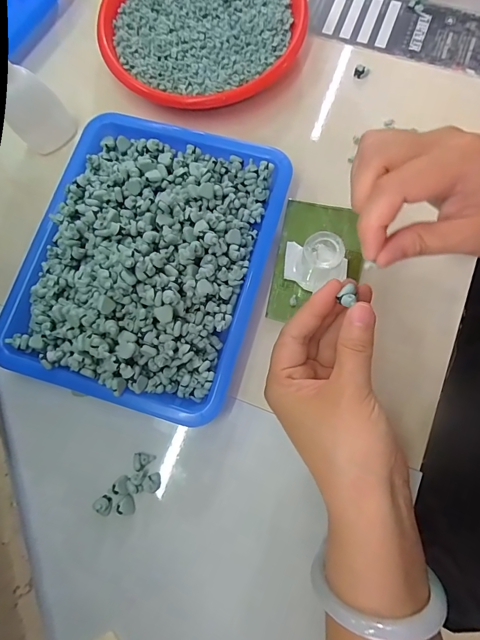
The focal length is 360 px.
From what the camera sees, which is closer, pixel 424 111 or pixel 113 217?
pixel 113 217

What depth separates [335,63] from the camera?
0.329 metres

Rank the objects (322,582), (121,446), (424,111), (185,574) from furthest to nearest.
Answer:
(424,111) → (121,446) → (185,574) → (322,582)

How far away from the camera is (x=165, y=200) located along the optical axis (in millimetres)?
257

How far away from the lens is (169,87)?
0.308m

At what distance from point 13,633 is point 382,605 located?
217mm

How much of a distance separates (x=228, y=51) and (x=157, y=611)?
43.4cm

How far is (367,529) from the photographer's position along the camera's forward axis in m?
0.172

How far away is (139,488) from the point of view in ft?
0.825

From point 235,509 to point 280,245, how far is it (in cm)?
19.6

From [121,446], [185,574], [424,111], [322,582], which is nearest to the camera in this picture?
[322,582]

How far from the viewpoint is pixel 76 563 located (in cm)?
24.5

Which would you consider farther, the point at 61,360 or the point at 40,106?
the point at 40,106

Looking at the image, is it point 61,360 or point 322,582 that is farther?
point 61,360

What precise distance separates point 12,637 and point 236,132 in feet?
1.276

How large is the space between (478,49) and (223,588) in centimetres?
48.0

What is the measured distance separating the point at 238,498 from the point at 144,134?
11.38 inches

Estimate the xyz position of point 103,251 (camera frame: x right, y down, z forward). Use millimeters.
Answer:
(-94, -47, 251)

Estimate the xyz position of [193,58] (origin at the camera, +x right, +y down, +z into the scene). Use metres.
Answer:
(-0.041, -0.230, 0.318)

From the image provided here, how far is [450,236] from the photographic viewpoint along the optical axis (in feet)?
0.602

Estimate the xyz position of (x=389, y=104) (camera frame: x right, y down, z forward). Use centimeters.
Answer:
(13.0, -18.7, 31.1)

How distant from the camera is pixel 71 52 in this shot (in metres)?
0.341

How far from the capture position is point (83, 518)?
252 mm
